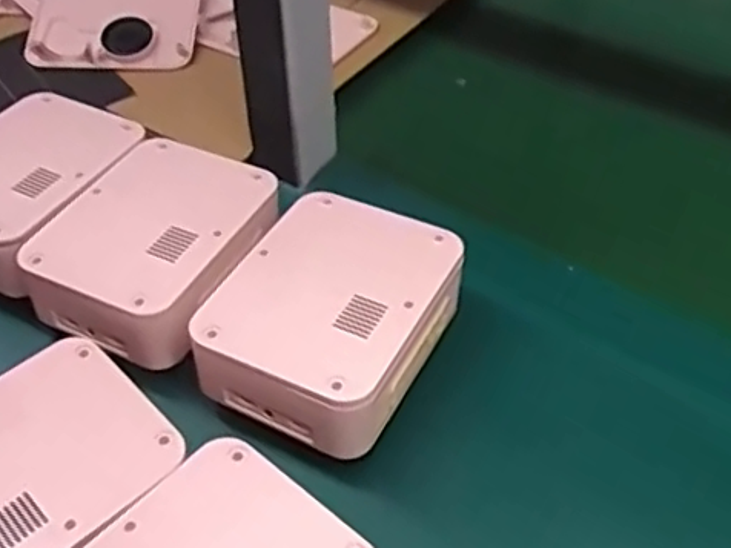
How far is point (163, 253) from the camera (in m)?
0.458
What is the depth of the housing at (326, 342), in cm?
43.8
